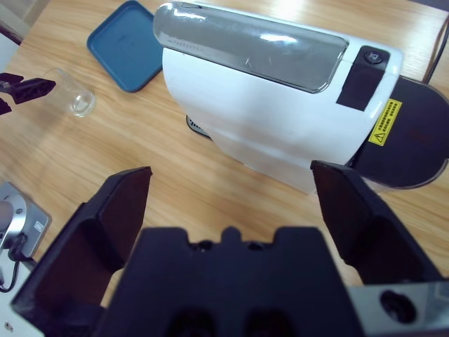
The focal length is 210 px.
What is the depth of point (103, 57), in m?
0.50
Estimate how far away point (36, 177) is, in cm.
47.5
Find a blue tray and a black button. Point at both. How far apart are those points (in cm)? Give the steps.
Blue tray: pixel (123, 43), depth ≈ 49.7 cm
Black button: pixel (373, 57), depth ≈ 14.2 cm
Gap across the image ≈ 42.9 cm
Depth gap = 49.7 - 14.2 = 35.5 cm
Straight-line distance = √(gap across the image² + depth gap²) = √(42.9² + 35.5²) = 55.7 cm
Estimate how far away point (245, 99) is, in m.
0.18
